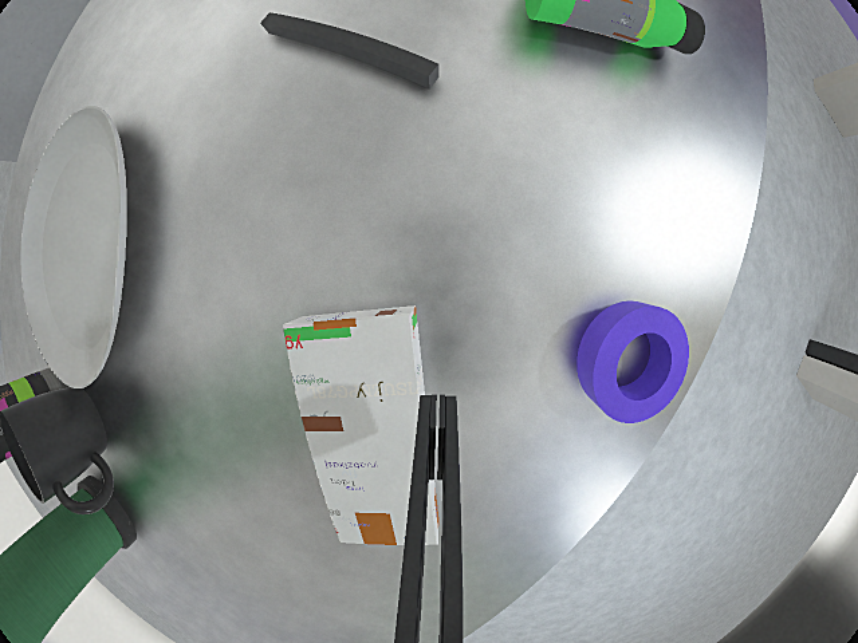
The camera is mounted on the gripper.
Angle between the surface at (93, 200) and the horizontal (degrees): 0
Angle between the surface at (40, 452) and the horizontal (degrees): 89
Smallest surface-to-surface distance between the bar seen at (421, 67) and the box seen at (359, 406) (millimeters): 101
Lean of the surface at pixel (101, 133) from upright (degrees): 63
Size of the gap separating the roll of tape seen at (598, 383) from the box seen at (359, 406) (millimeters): 73
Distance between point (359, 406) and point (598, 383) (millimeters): 101
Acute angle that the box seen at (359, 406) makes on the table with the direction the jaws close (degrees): 84
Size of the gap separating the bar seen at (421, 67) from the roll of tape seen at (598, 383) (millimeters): 131
